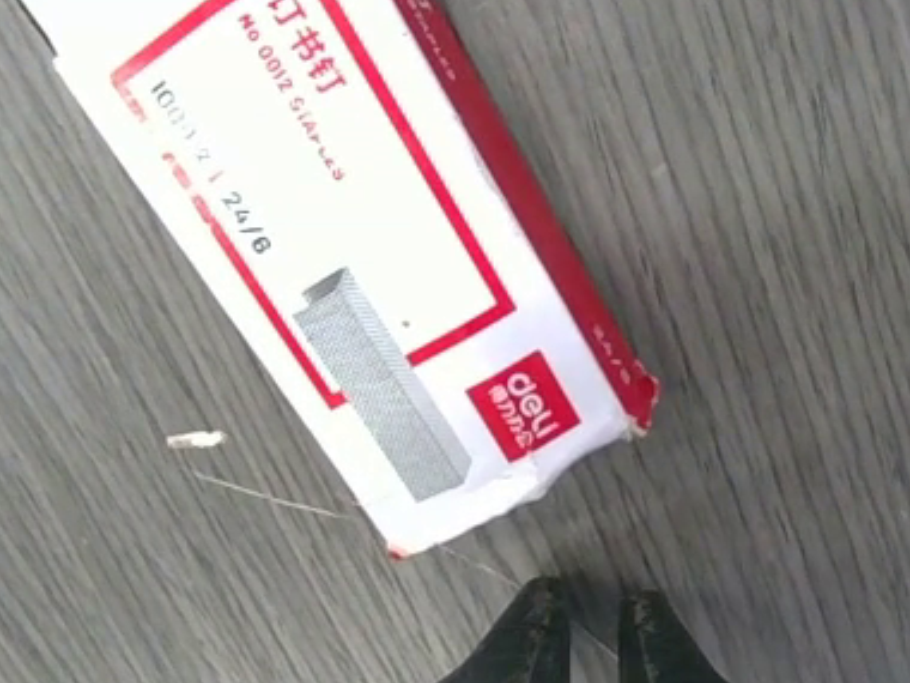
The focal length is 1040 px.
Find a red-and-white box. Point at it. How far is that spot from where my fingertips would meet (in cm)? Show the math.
Where the fingertips would meet: at (589, 611), depth: about 14.9 cm
Red-and-white box: at (259, 58), depth: about 10.6 cm
Ahead = object depth - fingertip depth = 10.6 - 14.9 = -4.3 cm
Right of the fingertips: about -3.3 cm
Down from the fingertips: about -6.2 cm
Straight-line distance = sqrt(ahead^2 + right^2 + down^2) = sqrt((-4.3)^2 + (-3.3)^2 + (-6.2)^2) = 8.2 cm
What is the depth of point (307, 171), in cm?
11.0
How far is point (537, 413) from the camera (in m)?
0.118
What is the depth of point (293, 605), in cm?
15.5
